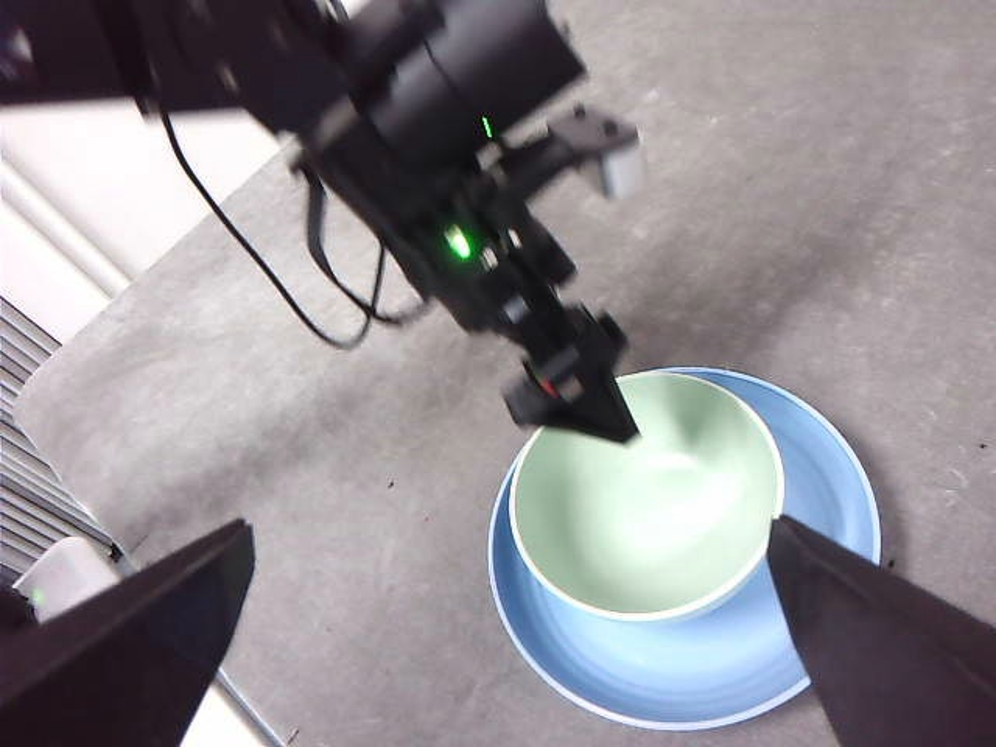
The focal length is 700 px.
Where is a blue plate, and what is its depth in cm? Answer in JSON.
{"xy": [721, 668], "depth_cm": 33.3}
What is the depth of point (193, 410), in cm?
59.8
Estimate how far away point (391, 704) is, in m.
0.384
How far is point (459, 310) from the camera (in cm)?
30.0
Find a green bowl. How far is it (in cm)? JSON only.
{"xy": [648, 528], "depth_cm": 38.8}
